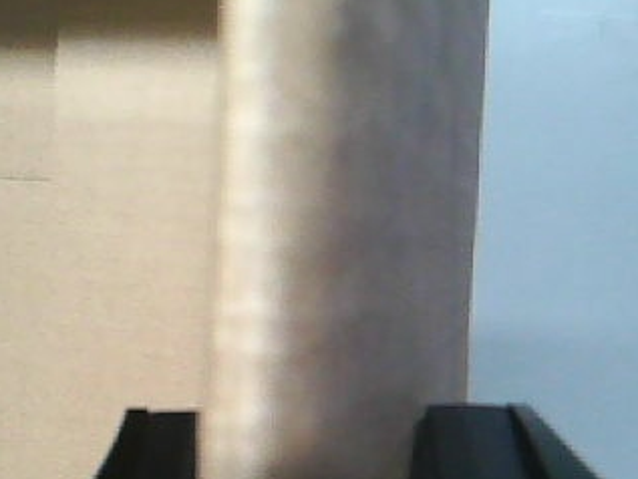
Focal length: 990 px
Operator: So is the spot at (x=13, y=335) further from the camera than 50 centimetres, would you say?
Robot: nope
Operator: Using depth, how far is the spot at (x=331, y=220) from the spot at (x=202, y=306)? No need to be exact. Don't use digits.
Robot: twenty-four centimetres
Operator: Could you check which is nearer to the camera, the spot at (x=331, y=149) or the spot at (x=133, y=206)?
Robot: the spot at (x=331, y=149)
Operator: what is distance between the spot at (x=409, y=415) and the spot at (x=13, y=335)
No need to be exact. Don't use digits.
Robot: twenty-five centimetres
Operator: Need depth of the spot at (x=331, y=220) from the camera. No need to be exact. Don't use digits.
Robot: nine centimetres
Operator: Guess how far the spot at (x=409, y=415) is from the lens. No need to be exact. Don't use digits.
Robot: eleven centimetres
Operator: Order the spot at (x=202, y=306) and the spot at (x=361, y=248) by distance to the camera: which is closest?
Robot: the spot at (x=361, y=248)
